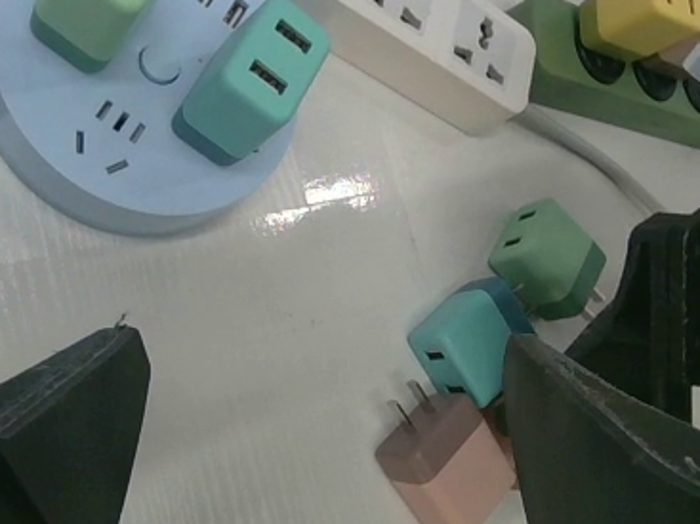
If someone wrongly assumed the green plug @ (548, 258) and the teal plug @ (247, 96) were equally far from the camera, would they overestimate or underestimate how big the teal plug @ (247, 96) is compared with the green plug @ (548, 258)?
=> overestimate
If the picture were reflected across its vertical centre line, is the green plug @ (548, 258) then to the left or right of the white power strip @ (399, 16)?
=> left
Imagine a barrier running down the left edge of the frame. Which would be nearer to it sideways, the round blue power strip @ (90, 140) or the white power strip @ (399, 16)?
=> the round blue power strip
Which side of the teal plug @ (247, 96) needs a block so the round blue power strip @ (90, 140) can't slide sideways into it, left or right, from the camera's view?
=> left
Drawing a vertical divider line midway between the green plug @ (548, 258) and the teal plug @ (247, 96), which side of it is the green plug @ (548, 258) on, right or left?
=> right
